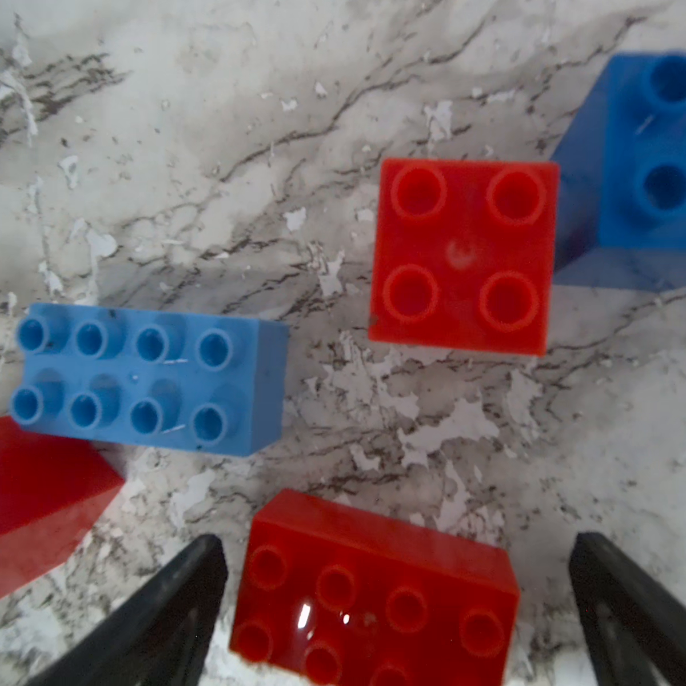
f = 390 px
fingertips—the red oblong lego brick at pixel (x=380, y=601) distance, in mm?
Answer: 11 millimeters
